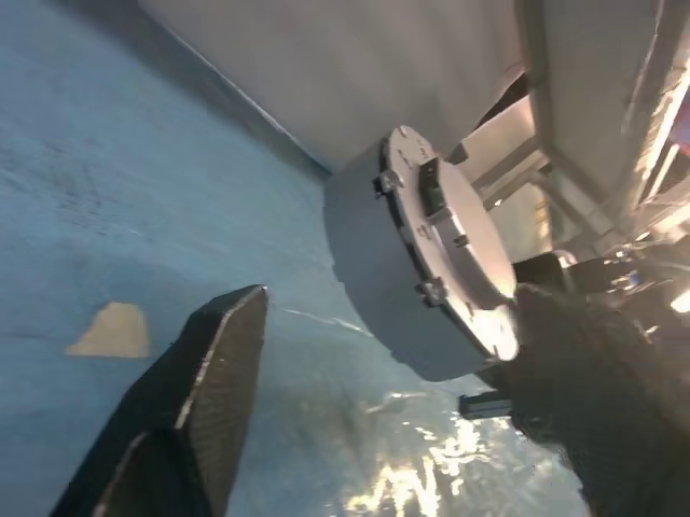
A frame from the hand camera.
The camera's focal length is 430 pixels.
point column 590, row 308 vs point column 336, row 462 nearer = point column 590, row 308
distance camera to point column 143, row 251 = 0.200 m
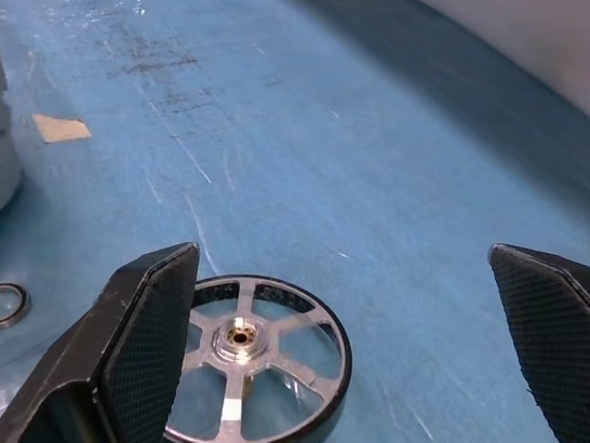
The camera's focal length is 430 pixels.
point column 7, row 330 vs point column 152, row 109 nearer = point column 7, row 330
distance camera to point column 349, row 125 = 0.321 m
